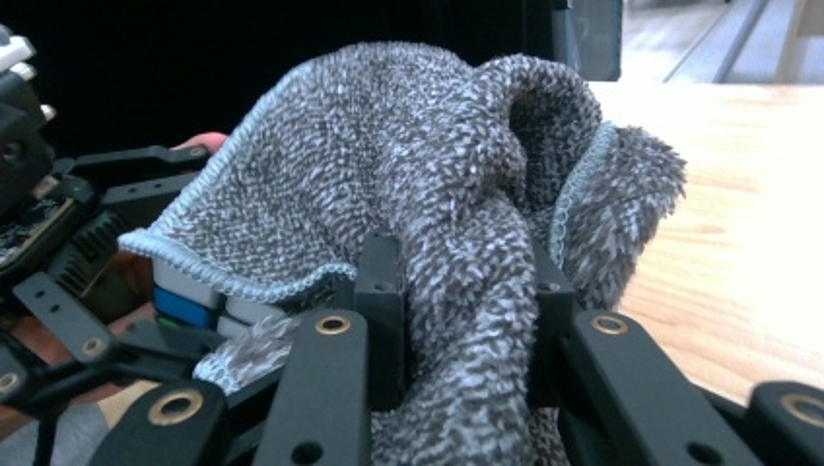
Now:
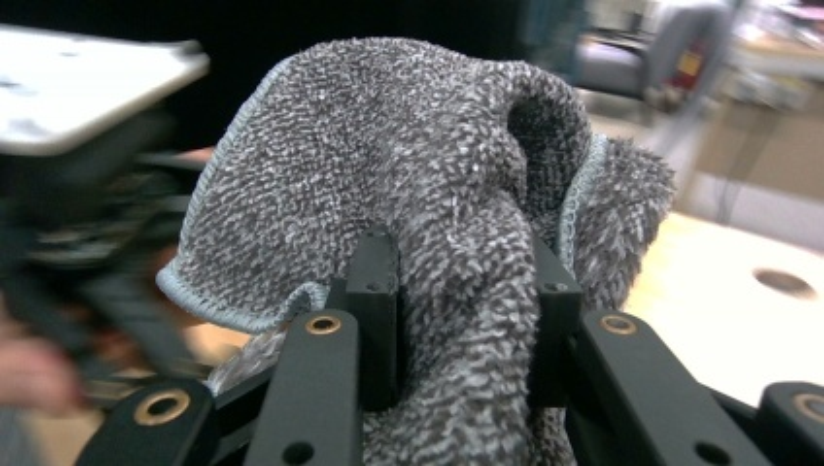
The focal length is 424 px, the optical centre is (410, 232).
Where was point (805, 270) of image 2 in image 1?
out of view
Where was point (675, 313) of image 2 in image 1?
[756, 202]
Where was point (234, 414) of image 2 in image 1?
on the gripper
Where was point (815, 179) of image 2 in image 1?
out of view
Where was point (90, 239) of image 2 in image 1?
[9, 243]
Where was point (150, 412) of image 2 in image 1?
on the gripper
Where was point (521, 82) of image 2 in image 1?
moved
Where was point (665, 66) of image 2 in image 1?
out of view
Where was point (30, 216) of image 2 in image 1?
out of view
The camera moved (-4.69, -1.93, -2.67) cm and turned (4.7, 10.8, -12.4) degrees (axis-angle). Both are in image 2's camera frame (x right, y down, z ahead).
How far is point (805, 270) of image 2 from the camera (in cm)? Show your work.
Match in image 1: out of view, so can't triangulate
Depth ~ 42.3 cm
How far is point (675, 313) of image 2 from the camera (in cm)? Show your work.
Match in image 1: (756, 202)
Lens distortion: small
Corrected for the turn = (756, 202) rotated by (-4.7, -10.8, 12.4) degrees = (636, 296)
Disparity in x = 636 - 675 = -39 px
Pixels from centre = 636 - 410 = 226 px
Depth = (focal length * move right - pixels from centre * move ahead) / disparity = (424 * (-4.69) - 226 * (-2.67)) / (-39) = (-1988.56 - (-603.42)) / (-39) = -1385.14 / (-39) = 35.5 cm
